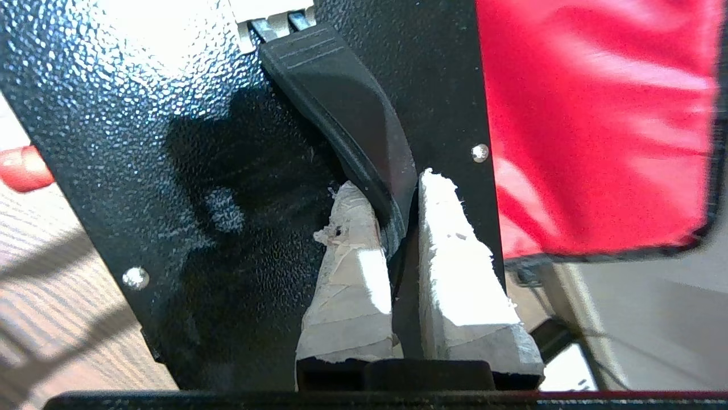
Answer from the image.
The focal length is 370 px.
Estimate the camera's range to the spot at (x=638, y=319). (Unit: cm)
about 37.6 cm
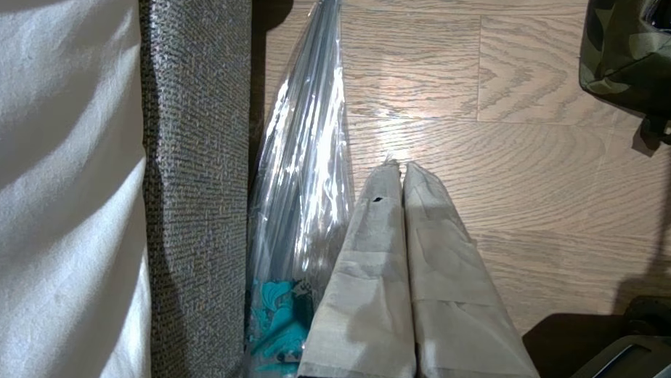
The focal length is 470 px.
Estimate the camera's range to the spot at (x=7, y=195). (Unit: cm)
about 16.6 cm
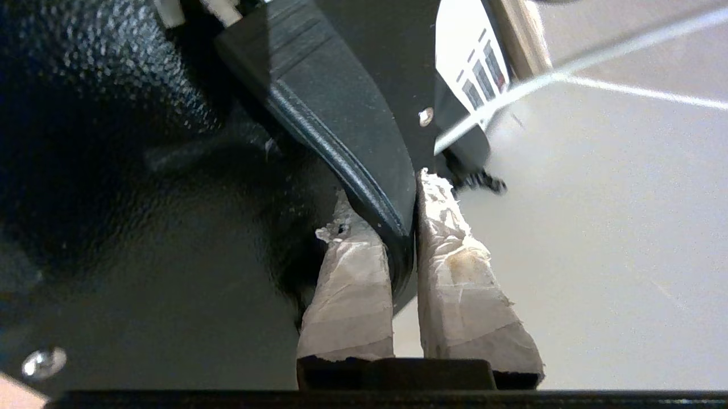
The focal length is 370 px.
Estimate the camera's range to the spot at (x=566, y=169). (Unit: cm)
about 40.8 cm
